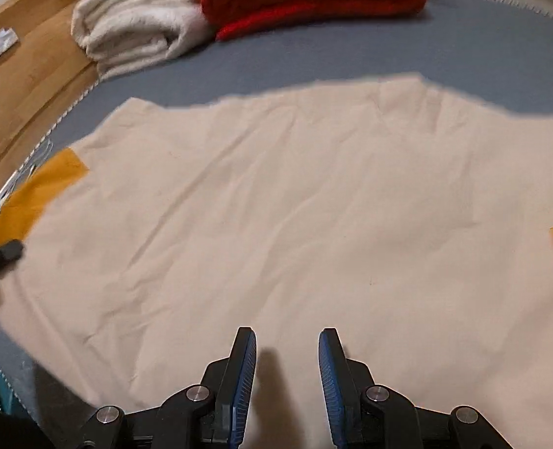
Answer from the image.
camera proximity point (506, 83) vs point (265, 55) - point (506, 83)
real distance point (506, 83) to point (363, 33) - 34.4 cm
camera range to point (71, 37) - 83.1 cm
farther one between point (505, 57) and point (300, 26) - point (300, 26)
